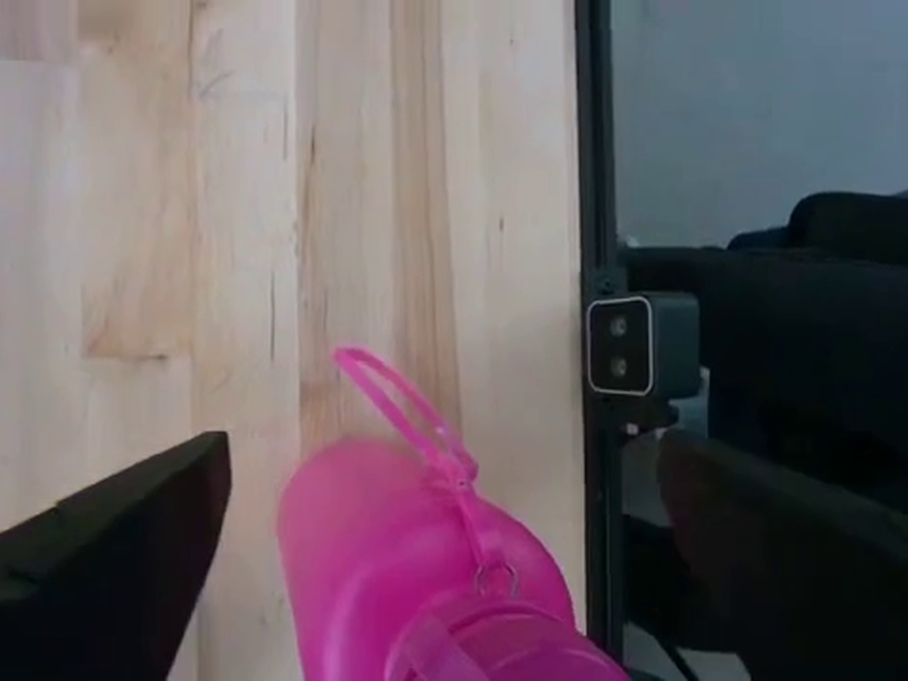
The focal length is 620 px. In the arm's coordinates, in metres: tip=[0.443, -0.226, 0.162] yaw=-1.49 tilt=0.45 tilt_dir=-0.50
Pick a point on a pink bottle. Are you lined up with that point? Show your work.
Pink bottle: pixel (401, 585)
Where the gripper would land: (321, 398)
Offset right in the image ≈ 0.002 m
Offset up in the image ≈ -0.039 m
Image right, in the arm's axes = (cos(yaw), sin(yaw)) = (cos(-1.49), sin(-1.49)) = (0.081, -0.997)
Image up, in the arm's axes = (-sin(yaw), cos(yaw)) = (0.997, 0.081)
Move = offset right · image right + offset up · image up = 0.002 · (0.081, -0.997) + (-0.039) · (0.997, 0.081) = (-0.039, -0.005) m
Target = tip + move = (0.443, -0.226) + (-0.039, -0.005) = (0.404, -0.231) m
Distance to move = √((-0.039)² + (-0.005)²) = 0.039 m
Lined up (within 0.02 m)? 0.039 ≥ 0.02, so no
